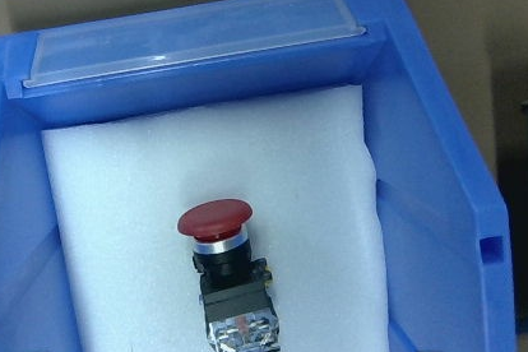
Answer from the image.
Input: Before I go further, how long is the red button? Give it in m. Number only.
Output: 0.037
